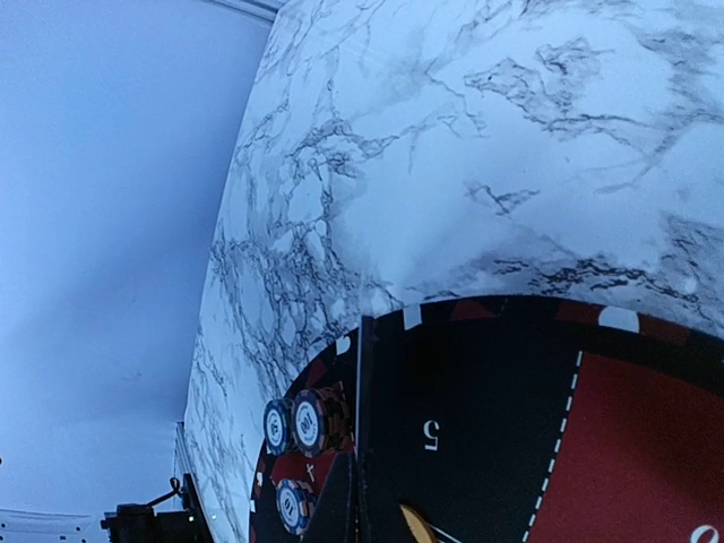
Ranking point (647, 180) and point (83, 332) by distance from the camera, which comes out farther? Reply in plain English.
Point (83, 332) is further.

Ranking point (560, 319) and point (353, 333) by distance from the camera, which comes out farther? Reply in plain English.
Point (353, 333) is further.

Ranking point (85, 307) and point (647, 22) by distance from the camera, which comes out farther? Reply in plain English.
Point (85, 307) is further.

How far off is point (325, 465) from whoever took this picture? Reply in plain English.
That's 22.0 cm.

distance from point (560, 319) to point (647, 180)? Reply in plain English.
They're about 5.5 cm apart.

